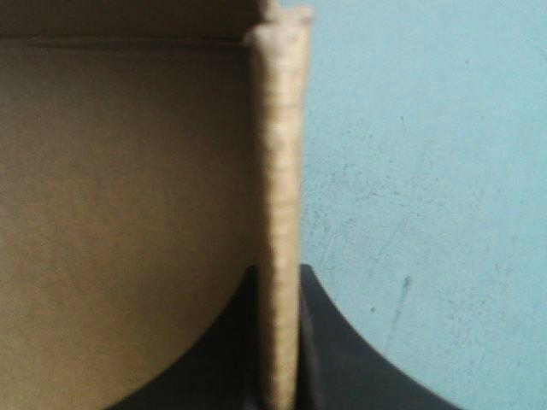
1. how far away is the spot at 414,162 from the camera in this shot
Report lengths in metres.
Relative to the camera, the spot at 414,162 sits at a depth of 0.381 m.
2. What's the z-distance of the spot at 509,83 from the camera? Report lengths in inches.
Along the camera's viewing axis, the spot at 509,83 is 15.9 in out.
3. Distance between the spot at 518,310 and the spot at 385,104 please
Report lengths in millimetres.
The spot at 385,104 lies at a distance from the spot at 518,310 of about 211 mm.
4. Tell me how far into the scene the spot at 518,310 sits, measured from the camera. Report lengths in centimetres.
The camera sees the spot at 518,310 at a depth of 36.4 cm.
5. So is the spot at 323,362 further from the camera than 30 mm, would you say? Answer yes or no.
Yes.
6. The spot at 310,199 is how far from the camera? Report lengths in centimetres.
The spot at 310,199 is at a depth of 36.8 cm.
